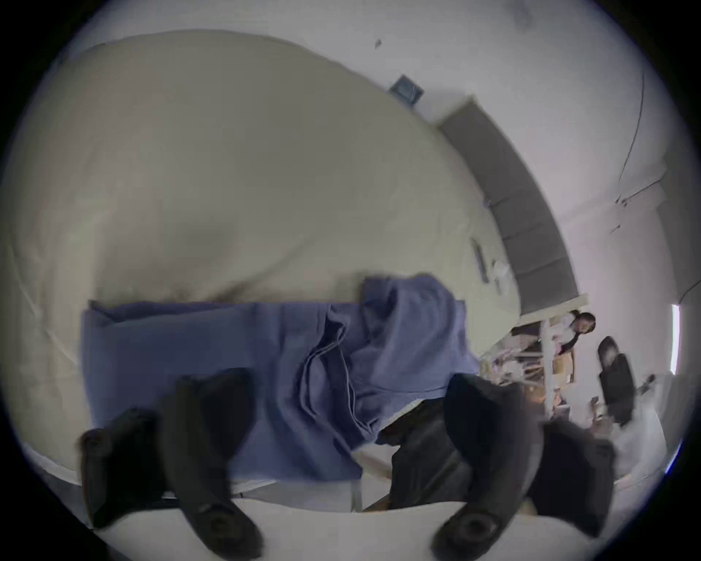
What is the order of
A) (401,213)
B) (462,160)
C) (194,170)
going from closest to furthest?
(194,170) → (401,213) → (462,160)

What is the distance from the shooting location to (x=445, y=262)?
1.442ft

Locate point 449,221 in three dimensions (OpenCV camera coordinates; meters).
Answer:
(0.285, -0.174, 0.538)

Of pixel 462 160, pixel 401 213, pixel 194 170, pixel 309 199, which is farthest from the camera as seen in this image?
pixel 462 160

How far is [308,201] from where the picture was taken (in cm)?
24.4

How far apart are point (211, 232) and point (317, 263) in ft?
0.380

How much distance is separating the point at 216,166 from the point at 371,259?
23.1 cm

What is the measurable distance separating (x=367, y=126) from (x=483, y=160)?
708 millimetres

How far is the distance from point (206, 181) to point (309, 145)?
18.2 cm

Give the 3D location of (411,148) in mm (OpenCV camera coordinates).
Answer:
(208, -457, 598)

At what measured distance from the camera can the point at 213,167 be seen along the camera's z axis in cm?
17.2

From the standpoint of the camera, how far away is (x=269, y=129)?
23.8 centimetres

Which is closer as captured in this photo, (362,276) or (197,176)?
(197,176)

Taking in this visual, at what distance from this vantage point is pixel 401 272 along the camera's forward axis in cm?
32.0

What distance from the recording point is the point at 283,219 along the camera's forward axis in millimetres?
213

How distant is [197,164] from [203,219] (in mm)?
74

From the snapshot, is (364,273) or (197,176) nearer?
(197,176)

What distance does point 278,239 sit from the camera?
202 millimetres

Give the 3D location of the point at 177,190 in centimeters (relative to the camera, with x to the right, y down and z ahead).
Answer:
(-16.9, -8.8, 14.2)

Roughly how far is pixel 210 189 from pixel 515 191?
104.9 centimetres

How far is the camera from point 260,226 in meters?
0.193

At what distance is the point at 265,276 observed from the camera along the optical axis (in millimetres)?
183
